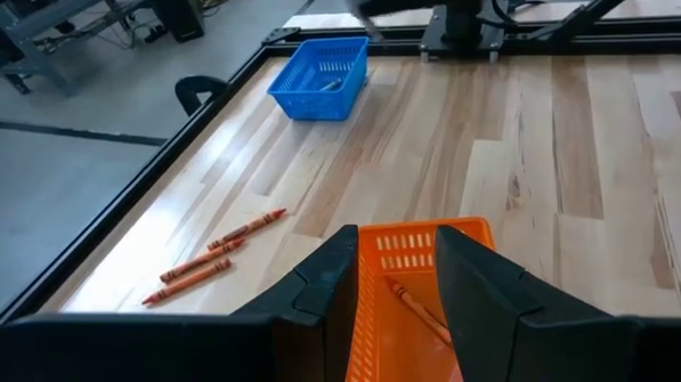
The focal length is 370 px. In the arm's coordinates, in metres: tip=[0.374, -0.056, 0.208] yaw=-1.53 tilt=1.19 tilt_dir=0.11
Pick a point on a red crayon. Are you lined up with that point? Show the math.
Red crayon: at (416, 308)
Going straight down, the gripper lands: below the image
Offset right in the image ~ -0.003 m
Offset up in the image ~ 0.089 m
Image right, in the arm's axes = (cos(yaw), sin(yaw)) = (cos(-1.53), sin(-1.53)) = (0.041, -0.999)
Image up, in the arm's axes = (-sin(yaw), cos(yaw)) = (0.999, 0.041)
Move = offset right * image right + offset up * image up = -0.003 * (0.041, -0.999) + 0.089 * (0.999, 0.041) = (0.089, 0.007) m
Target = tip + move = (0.374, -0.056) + (0.089, 0.007) = (0.463, -0.049) m
Distance to move = sqrt(0.089**2 + 0.007**2) = 0.089 m
Lined up (within 0.02 m)? 0.089 >= 0.02, so no
